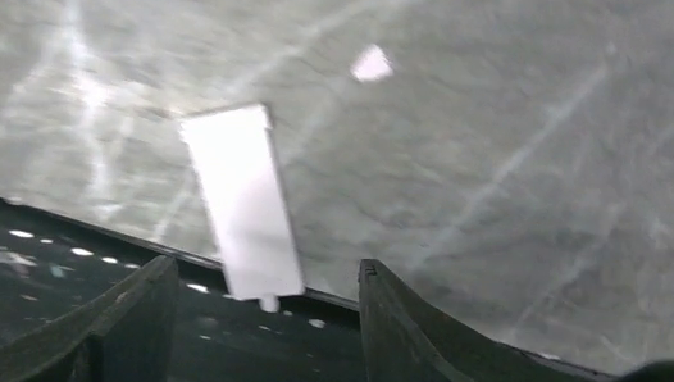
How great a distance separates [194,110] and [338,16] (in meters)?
0.05

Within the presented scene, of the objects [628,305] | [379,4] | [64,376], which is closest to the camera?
[64,376]

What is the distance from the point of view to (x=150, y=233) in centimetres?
17.7

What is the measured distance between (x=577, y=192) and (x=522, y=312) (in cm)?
4.1

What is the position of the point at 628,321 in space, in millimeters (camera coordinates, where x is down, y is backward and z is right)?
(39, -173, 86)

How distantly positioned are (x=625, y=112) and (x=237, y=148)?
10.5 centimetres

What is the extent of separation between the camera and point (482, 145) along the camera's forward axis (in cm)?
15.7

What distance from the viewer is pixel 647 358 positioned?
0.18 metres

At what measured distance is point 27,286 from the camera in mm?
189

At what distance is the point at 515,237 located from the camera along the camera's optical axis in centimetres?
16.6

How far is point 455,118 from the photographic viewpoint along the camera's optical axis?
155mm

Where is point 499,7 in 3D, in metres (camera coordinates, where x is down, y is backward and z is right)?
(-0.046, -0.144, 0.040)

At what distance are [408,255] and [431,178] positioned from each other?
2.5 cm

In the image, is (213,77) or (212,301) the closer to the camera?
(213,77)

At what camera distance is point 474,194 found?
0.16 metres

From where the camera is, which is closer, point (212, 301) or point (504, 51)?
point (504, 51)

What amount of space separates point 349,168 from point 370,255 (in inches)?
1.13

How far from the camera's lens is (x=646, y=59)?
14.6cm

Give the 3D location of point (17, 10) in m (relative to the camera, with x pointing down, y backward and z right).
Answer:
(-0.053, -0.154, -0.094)

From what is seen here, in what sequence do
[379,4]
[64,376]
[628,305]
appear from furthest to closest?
[628,305] → [379,4] → [64,376]

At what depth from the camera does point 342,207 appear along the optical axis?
0.550 ft

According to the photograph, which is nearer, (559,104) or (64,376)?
(64,376)

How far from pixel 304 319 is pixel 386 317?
82 mm
